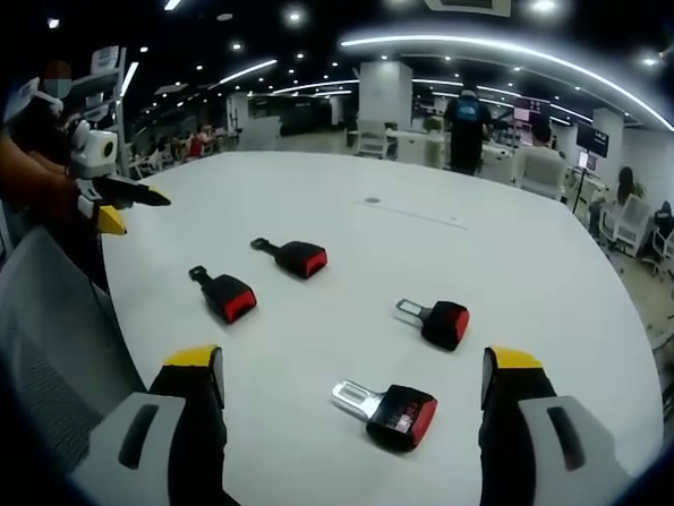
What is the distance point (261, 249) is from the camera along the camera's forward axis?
1.355 ft

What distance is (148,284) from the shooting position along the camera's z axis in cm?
32.2

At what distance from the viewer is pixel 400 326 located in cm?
26.2

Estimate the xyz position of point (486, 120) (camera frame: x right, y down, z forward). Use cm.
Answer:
(164.8, -146.0, 196.2)

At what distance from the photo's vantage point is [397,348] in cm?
23.7

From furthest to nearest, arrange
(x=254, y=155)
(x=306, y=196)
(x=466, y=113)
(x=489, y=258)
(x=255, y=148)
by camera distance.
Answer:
(x=466, y=113) > (x=255, y=148) > (x=254, y=155) > (x=306, y=196) > (x=489, y=258)

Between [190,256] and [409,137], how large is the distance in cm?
292.3

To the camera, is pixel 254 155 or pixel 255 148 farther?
pixel 255 148

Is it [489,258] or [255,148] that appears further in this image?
[255,148]

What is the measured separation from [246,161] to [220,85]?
5.818 metres

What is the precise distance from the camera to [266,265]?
1.222 feet

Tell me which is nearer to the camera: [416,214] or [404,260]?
[404,260]

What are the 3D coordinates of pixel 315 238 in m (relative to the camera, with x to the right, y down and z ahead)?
(-0.040, -0.027, 0.443)

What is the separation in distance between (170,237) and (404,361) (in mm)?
549

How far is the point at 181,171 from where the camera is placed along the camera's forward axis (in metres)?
1.281

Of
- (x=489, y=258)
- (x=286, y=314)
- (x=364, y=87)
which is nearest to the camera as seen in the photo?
(x=286, y=314)

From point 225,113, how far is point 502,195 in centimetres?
672.3

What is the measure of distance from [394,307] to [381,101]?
5277 mm

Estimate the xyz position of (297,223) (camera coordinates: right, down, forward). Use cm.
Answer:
(-8.4, -6.2, 50.1)

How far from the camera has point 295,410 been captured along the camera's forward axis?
0.178 metres

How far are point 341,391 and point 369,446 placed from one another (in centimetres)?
6.2

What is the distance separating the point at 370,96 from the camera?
171.86 inches

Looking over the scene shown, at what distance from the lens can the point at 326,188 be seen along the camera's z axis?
0.706 meters
